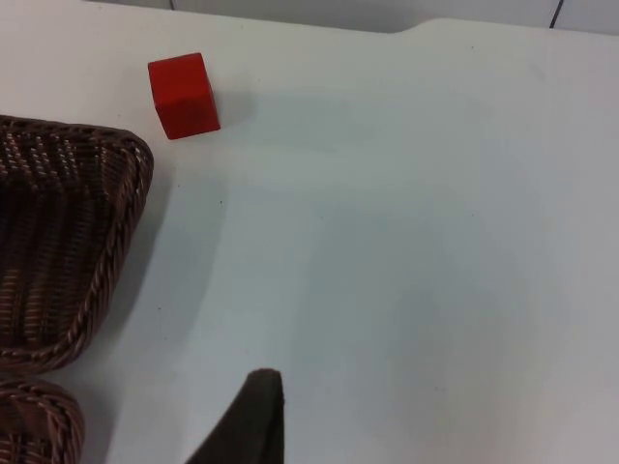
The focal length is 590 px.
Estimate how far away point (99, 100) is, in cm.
57.0
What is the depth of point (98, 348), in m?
0.456
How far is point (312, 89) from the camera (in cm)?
56.6
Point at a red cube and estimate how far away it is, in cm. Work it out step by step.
Location: (183, 95)
Opposite edges: (174, 57), (191, 134)
Apparent size = √((191 - 174)² + (134 - 57)²) = 79 px
Actual size ≈ 6.8 cm
Depth = focal length × actual size / apparent size = 590 × 6.8 / 79 = 50.8 cm
